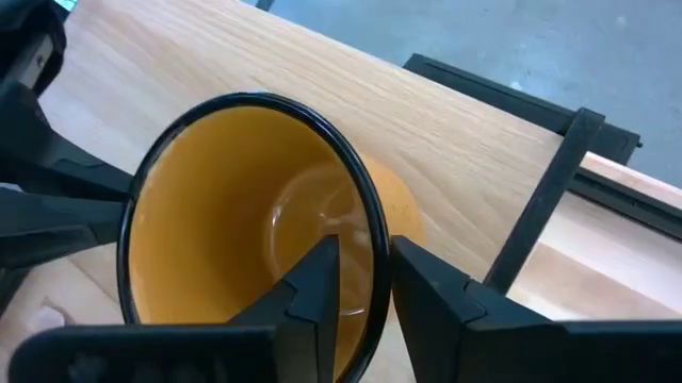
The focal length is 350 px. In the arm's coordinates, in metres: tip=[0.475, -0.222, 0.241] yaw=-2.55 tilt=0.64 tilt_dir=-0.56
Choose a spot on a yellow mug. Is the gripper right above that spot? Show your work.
Yellow mug: pixel (254, 181)
Where the gripper would land: (373, 251)
Error right in the picture ≈ -0.061 m
Error up in the picture ≈ 0.034 m
Picture right, in the arm's axes = (cos(yaw), sin(yaw)) = (cos(-2.55), sin(-2.55)) = (-0.830, -0.558)
Picture up, in the arm's axes = (-sin(yaw), cos(yaw)) = (0.558, -0.830)
Move = error right × picture right + error up × picture up = -0.061 × (-0.830, -0.558) + 0.034 × (0.558, -0.830) = (0.070, 0.006) m
Goal = tip + move = (0.475, -0.222) + (0.070, 0.006) = (0.545, -0.216) m
Distance to move = √(0.070² + 0.006²) = 0.070 m
Lined up (within 0.02 m)? 0.070 ≥ 0.02, so no
